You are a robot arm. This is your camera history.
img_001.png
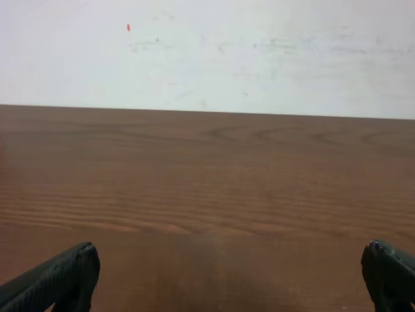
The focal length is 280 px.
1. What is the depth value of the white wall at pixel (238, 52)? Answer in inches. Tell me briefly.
The camera is 21.9 in from the white wall at pixel (238, 52).
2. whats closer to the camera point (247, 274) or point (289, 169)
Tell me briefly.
Point (247, 274) is the nearer one.
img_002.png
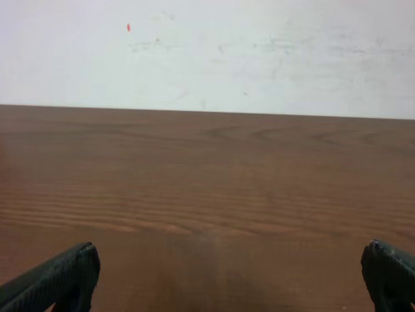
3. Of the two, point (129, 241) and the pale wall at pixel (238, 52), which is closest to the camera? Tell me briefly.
I'd say point (129, 241).
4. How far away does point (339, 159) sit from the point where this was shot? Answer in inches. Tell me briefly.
The camera is 17.8 in from point (339, 159).
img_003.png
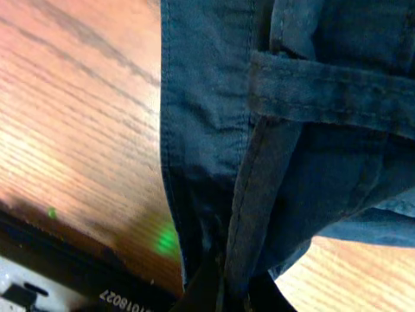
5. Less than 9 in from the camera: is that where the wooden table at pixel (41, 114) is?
Yes
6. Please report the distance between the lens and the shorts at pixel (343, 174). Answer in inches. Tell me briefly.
It's 4.7 in away.
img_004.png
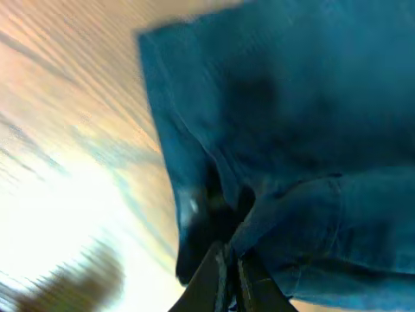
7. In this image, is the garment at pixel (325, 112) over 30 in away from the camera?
No
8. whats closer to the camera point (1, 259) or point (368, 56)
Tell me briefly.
Going with point (1, 259).
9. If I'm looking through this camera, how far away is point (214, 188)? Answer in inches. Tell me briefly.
11.9 in.
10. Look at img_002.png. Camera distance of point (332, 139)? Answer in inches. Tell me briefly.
Roughly 20.1 in.
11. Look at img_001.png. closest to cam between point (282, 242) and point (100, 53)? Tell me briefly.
Point (282, 242), by the look of it.
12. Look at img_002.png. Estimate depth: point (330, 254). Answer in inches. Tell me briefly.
It's about 11.5 in away.
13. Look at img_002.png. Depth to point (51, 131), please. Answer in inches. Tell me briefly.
It's 22.0 in away.
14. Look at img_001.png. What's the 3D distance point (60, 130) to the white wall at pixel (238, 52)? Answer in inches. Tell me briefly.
Roughly 14.9 in in a straight line.
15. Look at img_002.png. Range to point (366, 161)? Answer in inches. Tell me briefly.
About 17.7 in from the camera.
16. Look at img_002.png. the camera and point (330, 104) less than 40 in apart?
Yes
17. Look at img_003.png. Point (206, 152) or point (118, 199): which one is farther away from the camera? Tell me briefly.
The farther one is point (118, 199).
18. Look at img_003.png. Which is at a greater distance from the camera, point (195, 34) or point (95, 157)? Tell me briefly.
Point (95, 157) is deeper.
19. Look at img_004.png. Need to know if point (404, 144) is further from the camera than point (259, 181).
Yes
